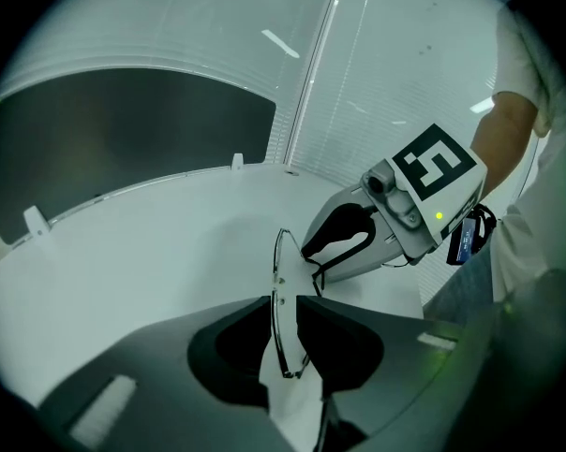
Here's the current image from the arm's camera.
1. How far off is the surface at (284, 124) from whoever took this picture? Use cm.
59.4cm.
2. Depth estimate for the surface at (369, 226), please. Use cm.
13.5cm.
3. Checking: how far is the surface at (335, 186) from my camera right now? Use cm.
61.2cm.
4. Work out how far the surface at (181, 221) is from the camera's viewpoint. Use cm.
20.3cm.
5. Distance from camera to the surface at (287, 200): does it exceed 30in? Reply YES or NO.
NO.
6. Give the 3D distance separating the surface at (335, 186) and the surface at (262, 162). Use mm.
340mm.
